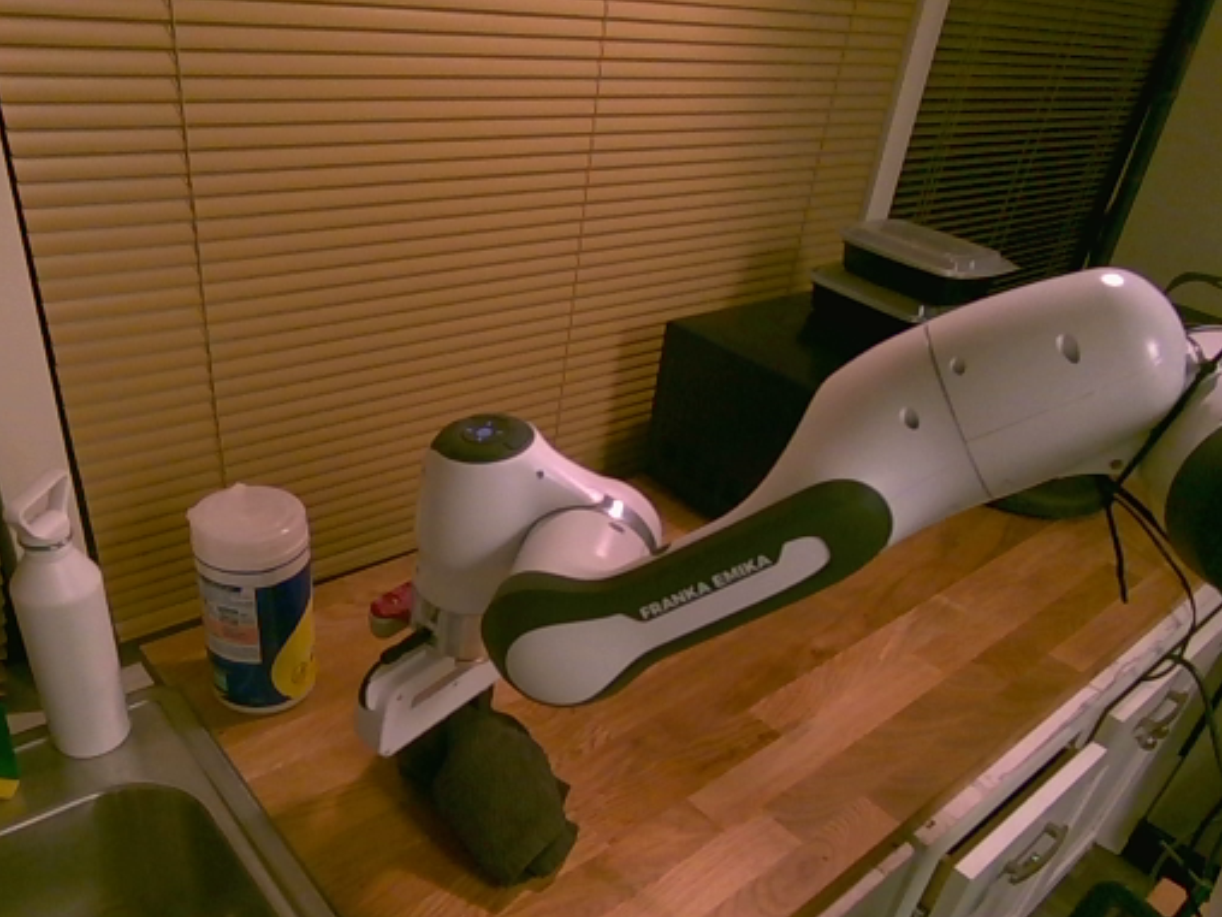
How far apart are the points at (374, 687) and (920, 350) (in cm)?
42.8
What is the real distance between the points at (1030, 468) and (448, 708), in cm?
45.6
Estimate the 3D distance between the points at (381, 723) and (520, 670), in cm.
16.9
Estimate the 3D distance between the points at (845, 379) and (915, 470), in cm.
7.0
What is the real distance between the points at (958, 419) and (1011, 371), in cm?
3.5
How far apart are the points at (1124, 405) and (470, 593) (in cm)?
41.2
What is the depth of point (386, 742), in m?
0.738
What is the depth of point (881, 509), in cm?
52.9
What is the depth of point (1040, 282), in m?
0.519
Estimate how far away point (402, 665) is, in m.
0.725
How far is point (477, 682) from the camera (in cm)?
79.7
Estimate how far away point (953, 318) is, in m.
0.535
